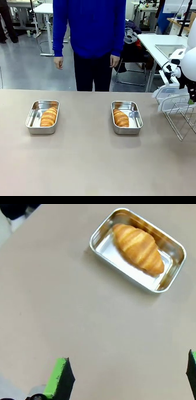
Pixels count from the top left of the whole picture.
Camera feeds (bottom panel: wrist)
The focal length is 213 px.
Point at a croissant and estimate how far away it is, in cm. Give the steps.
Location: (138, 248)
Edges: (112, 233), (162, 262)
Size in the image = √((162 - 112)² + (262 - 233)²) = 58 px
Physical size ≈ 12.7 cm
Depth = focal length × physical size / size in the image = 213 × 12.7 / 58 = 46.6 cm
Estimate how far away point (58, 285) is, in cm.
43.3
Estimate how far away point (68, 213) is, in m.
0.469
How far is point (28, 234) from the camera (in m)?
0.442
